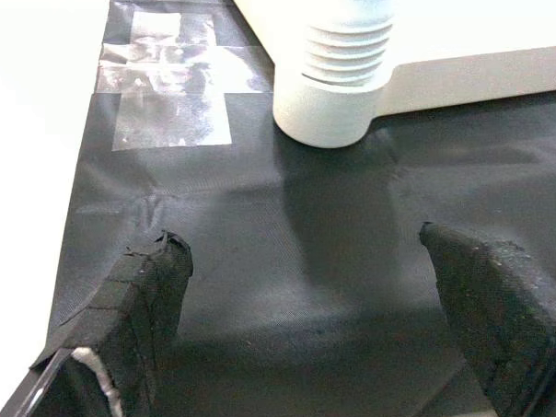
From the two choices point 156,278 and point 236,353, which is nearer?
point 156,278

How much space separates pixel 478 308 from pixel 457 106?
0.583 ft

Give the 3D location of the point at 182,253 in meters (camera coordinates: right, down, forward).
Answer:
(-0.025, 0.012, 0.098)

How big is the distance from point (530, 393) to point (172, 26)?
0.261 meters

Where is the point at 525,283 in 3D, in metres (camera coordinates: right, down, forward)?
(0.044, 0.013, 0.065)

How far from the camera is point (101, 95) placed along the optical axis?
0.199 m

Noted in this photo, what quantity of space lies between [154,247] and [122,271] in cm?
1.4

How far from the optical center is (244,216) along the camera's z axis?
0.156 m

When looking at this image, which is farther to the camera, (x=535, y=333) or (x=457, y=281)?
(x=457, y=281)

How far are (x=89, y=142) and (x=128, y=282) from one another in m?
0.128

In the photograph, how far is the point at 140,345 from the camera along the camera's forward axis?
7.1cm

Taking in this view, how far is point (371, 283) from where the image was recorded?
142 mm

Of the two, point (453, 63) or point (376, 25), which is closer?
point (376, 25)

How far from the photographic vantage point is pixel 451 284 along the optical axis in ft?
0.290

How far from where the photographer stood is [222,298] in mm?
132

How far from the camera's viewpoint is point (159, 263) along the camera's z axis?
0.080m

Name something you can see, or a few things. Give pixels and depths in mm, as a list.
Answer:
- threaded socket (335, 79): 157 mm

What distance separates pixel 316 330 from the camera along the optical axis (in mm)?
131
